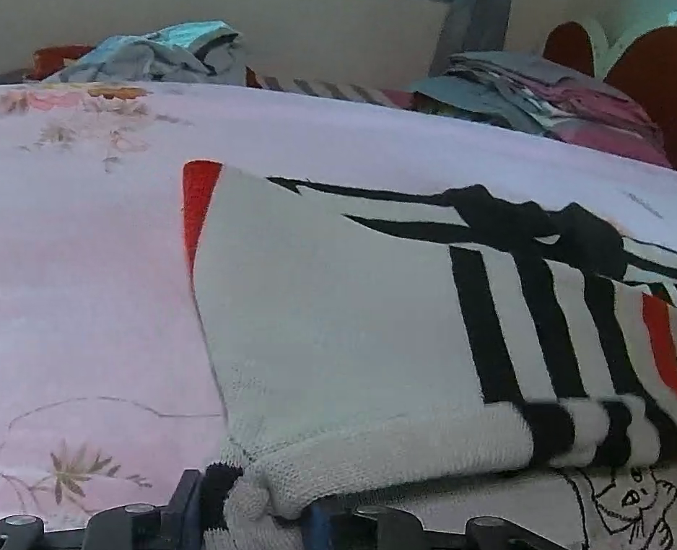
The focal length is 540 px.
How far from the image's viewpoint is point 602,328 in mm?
235

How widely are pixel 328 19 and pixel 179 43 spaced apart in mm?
679

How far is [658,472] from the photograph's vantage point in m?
0.187

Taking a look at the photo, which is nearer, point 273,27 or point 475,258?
point 475,258

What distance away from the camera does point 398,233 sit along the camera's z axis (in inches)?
11.71

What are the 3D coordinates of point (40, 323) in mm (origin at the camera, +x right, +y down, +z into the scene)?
(-110, 16, 179)

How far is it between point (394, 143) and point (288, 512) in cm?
36.5

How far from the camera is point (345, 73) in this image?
6.159ft

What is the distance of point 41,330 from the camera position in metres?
0.176

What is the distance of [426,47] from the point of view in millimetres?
1928

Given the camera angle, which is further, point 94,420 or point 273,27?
point 273,27

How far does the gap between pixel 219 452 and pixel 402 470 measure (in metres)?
0.053

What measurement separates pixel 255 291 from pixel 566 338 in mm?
135

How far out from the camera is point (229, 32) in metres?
1.378

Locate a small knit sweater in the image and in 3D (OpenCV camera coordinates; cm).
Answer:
(400, 349), at (2.2, 2.5, 18.6)

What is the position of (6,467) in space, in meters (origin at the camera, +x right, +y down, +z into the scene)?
(-0.093, 0.052, 0.125)

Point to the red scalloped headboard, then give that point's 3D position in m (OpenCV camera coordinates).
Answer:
[674,89], at (1.069, -0.616, 1.396)

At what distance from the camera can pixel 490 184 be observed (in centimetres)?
41.3

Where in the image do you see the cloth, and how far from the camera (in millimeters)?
(638,508), 170 millimeters

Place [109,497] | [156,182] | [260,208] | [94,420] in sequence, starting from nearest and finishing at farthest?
[109,497], [94,420], [260,208], [156,182]
